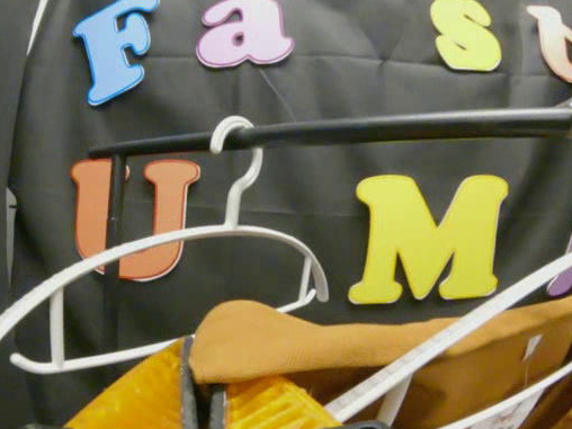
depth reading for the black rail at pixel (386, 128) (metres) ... 0.191
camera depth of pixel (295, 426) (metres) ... 0.084
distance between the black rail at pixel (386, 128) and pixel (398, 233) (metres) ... 0.494
